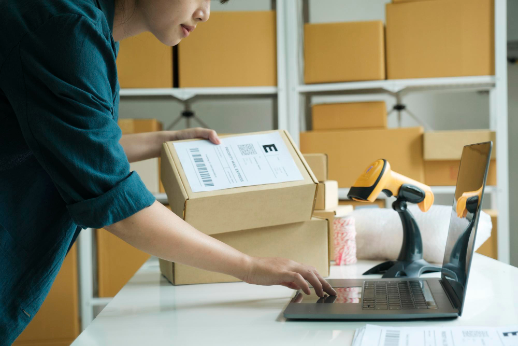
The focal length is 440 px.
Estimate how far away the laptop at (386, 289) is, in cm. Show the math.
Opposite edges: (286, 318), (489, 141)
Actual span: about 41.7 cm
Span in the image = sqrt((489 - 286)^2 + (318 - 141)^2) = 269 px
Depth = focal length * actual span / span in the image = 440 * 41.7 / 269 = 68.2 cm
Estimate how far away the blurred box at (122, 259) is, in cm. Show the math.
Opposite edges: (103, 229), (103, 297)
Actual span: about 29.3 cm
Span in the image = 297 - 229 = 68 px
Depth = focal length * actual span / span in the image = 440 * 29.3 / 68 = 189.6 cm
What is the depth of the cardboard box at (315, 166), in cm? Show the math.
Opposite edges: (319, 153), (319, 182)
Actual span: about 7.5 cm
Span in the image = 182 - 153 = 29 px
Depth = focal length * actual span / span in the image = 440 * 7.5 / 29 = 113.8 cm
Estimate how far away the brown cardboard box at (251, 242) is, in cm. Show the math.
Opposite edges: (158, 260), (328, 249)
Actual span: about 34.9 cm
Span in the image = sqrt((328 - 158)^2 + (260 - 249)^2) = 170 px
Depth = focal length * actual span / span in the image = 440 * 34.9 / 170 = 90.3 cm
